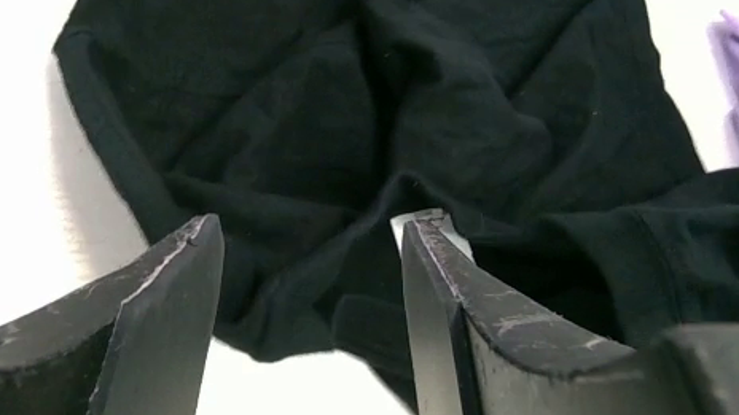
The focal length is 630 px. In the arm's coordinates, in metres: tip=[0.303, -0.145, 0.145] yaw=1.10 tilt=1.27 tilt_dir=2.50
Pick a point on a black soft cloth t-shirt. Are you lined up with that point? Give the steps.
Black soft cloth t-shirt: pixel (292, 64)
Spot straight below the gripper: (173, 293)
Gap right in the image ~ 0.040 m
Gap up in the image ~ 0.103 m
Image right, in the arm's axes = (cos(yaw), sin(yaw)) = (cos(1.10), sin(1.10)) = (0.454, 0.891)
Image up, in the arm's axes = (-sin(yaw), cos(yaw)) = (-0.891, 0.454)
Move = gap right * image right + gap up * image up = 0.040 * (0.454, 0.891) + 0.103 * (-0.891, 0.454) = (-0.074, 0.082) m
New position = tip + move = (0.303, -0.145) + (-0.074, 0.082) = (0.229, -0.063) m
Distance to move = sqrt((-0.074)**2 + 0.082**2) = 0.110 m
Lined up (within 0.02 m)? 0.110 >= 0.02, so no
